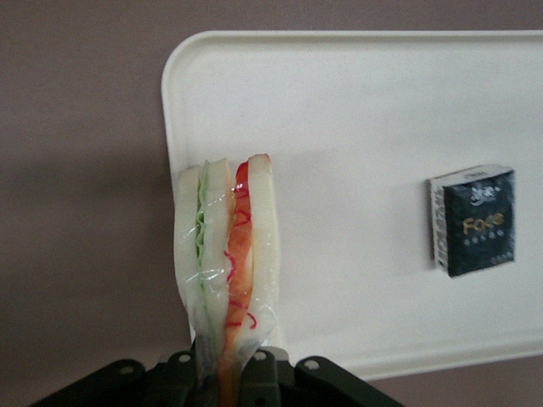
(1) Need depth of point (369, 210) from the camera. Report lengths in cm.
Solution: 25.0
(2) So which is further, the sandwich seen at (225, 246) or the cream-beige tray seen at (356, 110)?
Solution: cream-beige tray
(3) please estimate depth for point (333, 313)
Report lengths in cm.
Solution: 26.8
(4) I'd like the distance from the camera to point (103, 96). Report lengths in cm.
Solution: 20.6
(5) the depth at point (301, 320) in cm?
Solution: 26.5
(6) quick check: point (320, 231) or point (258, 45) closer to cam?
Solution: point (258, 45)
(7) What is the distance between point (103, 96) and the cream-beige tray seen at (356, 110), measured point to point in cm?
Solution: 16.7
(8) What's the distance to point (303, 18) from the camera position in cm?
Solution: 21.1
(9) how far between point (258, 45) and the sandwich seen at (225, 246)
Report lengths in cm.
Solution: 14.5
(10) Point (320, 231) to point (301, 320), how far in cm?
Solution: 7.5
